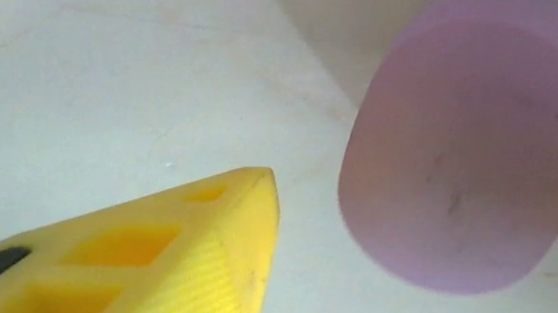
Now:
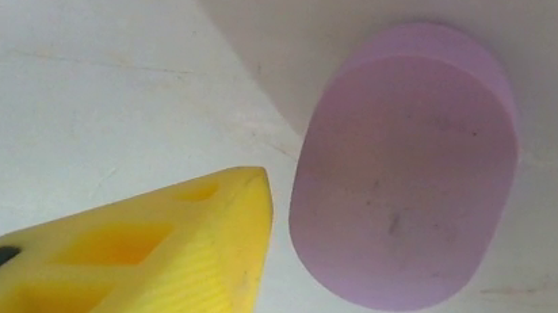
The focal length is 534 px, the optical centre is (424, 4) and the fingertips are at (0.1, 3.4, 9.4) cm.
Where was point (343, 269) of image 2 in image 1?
[397, 248]
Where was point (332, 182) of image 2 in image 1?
[388, 155]
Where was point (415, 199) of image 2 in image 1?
[474, 180]
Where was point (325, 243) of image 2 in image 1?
[379, 219]
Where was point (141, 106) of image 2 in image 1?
[191, 65]
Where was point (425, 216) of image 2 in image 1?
[486, 198]
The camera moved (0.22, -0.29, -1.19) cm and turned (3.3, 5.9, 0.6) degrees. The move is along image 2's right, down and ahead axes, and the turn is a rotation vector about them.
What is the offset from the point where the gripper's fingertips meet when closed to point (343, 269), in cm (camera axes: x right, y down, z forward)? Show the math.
Match in image 1: (397, 248)
Lens distortion: small, but the point shifts too little to triangulate reliably
Depth: about 10.1 cm
Right of the camera = (x - centre x) * depth / focal length = (343 - 424) * 10.1 / 534 = -1.5 cm
Down from the camera = (y - centre y) * depth / focal length = (269 - 4) * 10.1 / 534 = 5.0 cm
From the fingertips = (right, down, depth) - fingertips = (-1.5, 5.0, 10.1) - (0.1, 3.4, 9.4) = (-1.6, 1.6, 0.7) cm
Between the fingers? no
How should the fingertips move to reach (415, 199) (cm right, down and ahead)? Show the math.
Match in image 1: (474, 180)
Lens distortion: too large to triangulate
Depth: about 9.6 cm
Right of the camera = (x - centre x) * depth / focal length = (415 - 424) * 9.6 / 534 = -0.2 cm
Down from the camera = (y - centre y) * depth / focal length = (199 - 4) * 9.6 / 534 = 3.5 cm
From the fingertips = (right, down, depth) - fingertips = (-0.2, 3.5, 9.6) - (0.1, 3.4, 9.4) = (-0.3, 0.1, 0.2) cm
Between the fingers? yes
